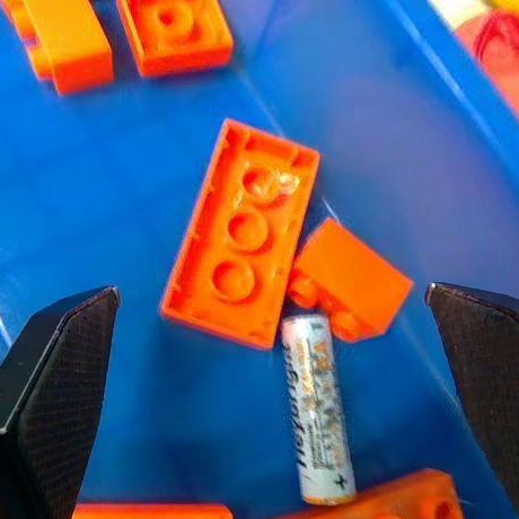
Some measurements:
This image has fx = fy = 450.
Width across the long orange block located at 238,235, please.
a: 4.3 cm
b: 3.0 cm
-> b
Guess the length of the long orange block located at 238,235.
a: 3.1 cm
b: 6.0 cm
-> b
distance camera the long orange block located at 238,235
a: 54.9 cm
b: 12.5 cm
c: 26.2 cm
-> b
